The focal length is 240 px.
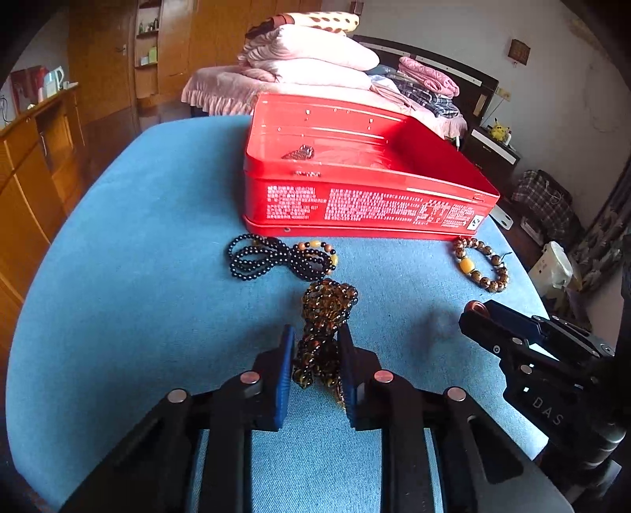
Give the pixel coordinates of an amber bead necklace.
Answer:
[325,316]

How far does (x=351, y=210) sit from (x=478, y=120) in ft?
8.13

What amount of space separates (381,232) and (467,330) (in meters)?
0.11

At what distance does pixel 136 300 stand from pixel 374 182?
189 mm

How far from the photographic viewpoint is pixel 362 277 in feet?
0.59

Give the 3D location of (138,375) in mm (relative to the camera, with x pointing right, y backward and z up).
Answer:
(-106, -106, -64)

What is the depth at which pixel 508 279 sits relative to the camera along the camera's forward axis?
0.20 meters

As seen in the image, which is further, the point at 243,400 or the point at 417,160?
the point at 417,160

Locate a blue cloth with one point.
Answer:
(118, 276)

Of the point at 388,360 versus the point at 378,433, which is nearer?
the point at 378,433

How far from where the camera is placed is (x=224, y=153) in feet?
0.88

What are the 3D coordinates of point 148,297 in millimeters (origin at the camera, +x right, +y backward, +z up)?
(-116, -139, -20)

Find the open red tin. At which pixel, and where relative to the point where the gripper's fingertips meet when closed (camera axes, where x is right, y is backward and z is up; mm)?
(355, 190), offset (29, -35, 91)

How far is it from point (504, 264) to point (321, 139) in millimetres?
307

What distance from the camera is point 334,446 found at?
105mm

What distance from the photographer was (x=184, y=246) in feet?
0.56

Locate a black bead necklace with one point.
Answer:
(280,256)

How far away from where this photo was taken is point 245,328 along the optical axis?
0.462 ft

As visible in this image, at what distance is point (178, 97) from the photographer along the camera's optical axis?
6.979 feet

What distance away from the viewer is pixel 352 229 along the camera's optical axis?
19.7 cm

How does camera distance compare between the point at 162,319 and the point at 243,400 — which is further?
the point at 162,319
